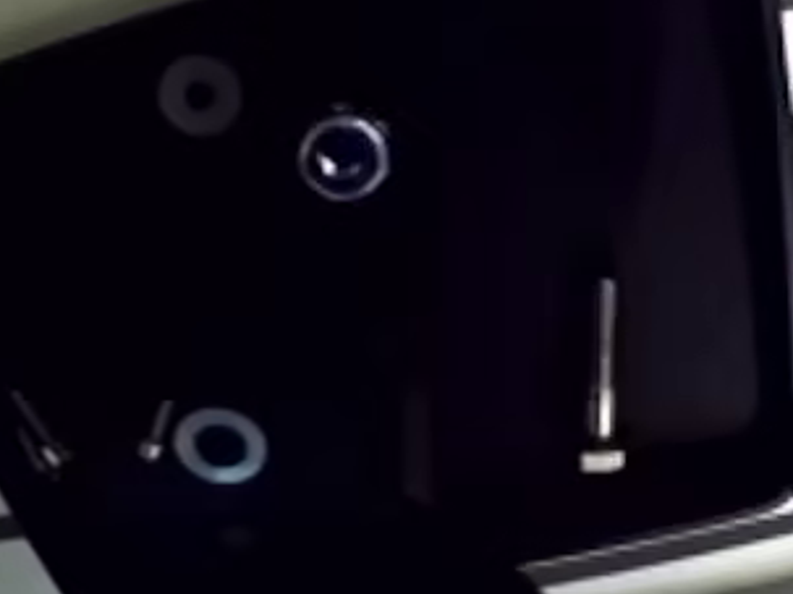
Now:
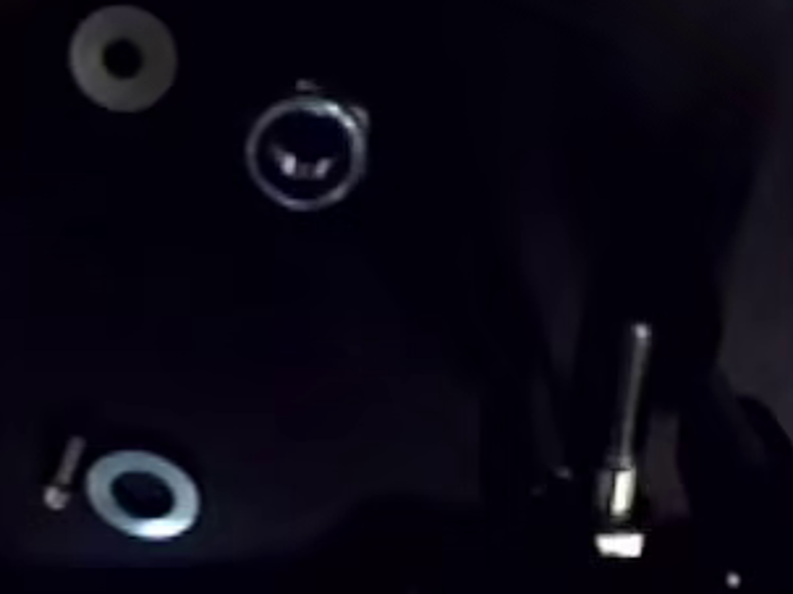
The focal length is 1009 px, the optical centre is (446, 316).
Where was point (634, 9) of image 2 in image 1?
[580, 37]
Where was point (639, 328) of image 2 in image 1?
[606, 282]
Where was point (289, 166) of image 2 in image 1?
[329, 169]
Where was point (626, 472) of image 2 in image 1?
[607, 401]
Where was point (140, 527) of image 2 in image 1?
[217, 474]
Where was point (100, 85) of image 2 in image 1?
[183, 115]
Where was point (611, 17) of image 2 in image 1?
[563, 44]
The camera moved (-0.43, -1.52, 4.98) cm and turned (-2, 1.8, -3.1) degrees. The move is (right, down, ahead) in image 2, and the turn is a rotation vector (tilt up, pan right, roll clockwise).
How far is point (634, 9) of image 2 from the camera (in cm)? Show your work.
Same point in image 1: (580, 37)
Lens distortion: too large to triangulate
Depth by eye ≈ 14.3 cm
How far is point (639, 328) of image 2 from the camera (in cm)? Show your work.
Same point in image 1: (606, 282)
Lens distortion: small
Without the rotation = (606, 282) rotated by (2, -1.8, 3.1) degrees = (576, 255)
Shift in y = 255 − 328 = -73 px
Pixels from centre = 255 − 316 = -61 px
Depth = (focal length × move down − pixels from centre × move ahead) ÷ shift = (1009 × (-1.52) − (-61) × 4.98) ÷ (-73) = (-1533.68 − (-303.78)) ÷ (-73) = -1229.9 ÷ (-73) = 16.8 cm
